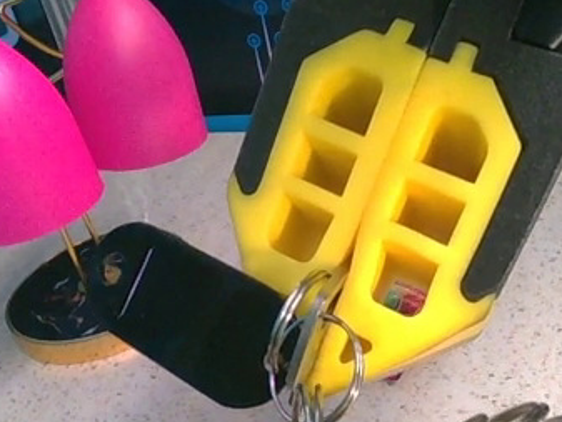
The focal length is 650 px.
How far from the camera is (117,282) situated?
12.2 cm

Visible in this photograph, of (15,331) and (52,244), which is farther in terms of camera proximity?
(52,244)

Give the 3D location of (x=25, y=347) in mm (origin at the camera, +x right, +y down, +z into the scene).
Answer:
(-194, 104, 497)

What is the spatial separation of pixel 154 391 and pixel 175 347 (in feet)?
1.135

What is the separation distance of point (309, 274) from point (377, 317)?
14mm

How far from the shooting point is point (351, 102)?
115 mm

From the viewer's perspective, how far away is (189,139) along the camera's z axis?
420mm

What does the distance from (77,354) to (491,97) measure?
436 millimetres

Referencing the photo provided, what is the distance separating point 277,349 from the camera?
0.108 meters

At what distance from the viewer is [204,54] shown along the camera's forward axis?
845mm

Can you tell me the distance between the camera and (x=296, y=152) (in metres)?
0.112

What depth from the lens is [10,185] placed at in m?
0.346

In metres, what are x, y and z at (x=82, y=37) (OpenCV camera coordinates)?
(-0.115, -0.100, 0.384)

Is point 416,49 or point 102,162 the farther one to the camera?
point 102,162

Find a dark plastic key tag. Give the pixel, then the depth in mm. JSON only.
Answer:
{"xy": [192, 321], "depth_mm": 115}

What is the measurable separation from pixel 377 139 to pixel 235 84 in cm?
76.5

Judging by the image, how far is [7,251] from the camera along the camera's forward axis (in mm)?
660

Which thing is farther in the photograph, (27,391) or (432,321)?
(27,391)
